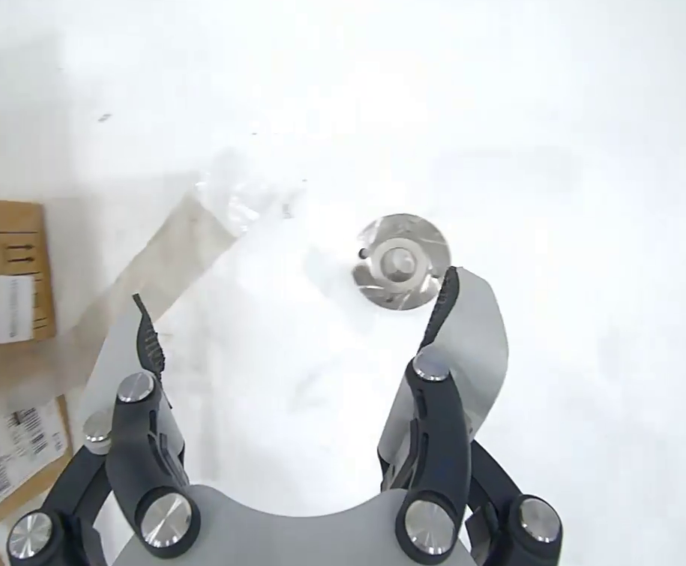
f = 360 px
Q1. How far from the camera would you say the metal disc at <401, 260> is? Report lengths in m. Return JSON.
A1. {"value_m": 0.208}

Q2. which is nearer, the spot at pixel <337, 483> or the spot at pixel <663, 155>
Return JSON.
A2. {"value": "spot at pixel <663, 155>"}

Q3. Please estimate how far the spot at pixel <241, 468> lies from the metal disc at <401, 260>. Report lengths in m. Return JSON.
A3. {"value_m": 0.190}

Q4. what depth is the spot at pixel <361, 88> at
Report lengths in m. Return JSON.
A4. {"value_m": 0.212}

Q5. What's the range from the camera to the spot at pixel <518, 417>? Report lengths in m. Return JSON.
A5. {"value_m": 0.218}

